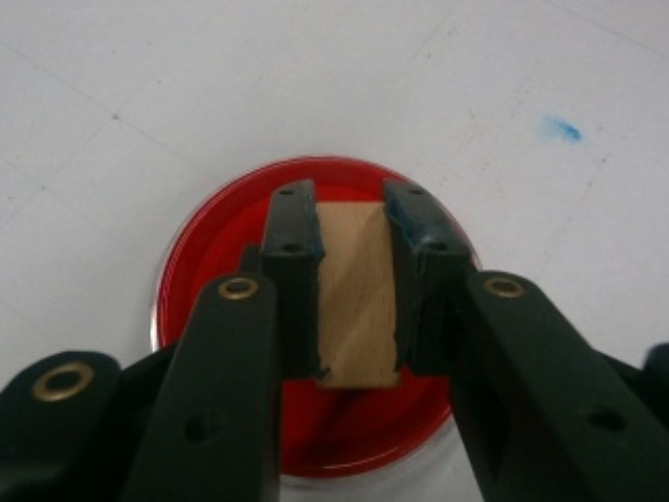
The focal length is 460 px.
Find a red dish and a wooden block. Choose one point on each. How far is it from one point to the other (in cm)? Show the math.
Red dish: at (350, 429), depth ~ 9.8 cm
Wooden block: at (356, 279), depth ~ 9.6 cm
Gap in the image plane ~ 3.3 cm
Depth gap = 9.8 - 9.6 = 0.2 cm
Straight-line distance = sqrt(gap in the image plane**2 + depth gap**2) = sqrt(3.3**2 + 0.2**2) = 3.3 cm
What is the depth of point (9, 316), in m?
0.118
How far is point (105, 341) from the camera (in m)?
0.116
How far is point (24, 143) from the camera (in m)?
0.136
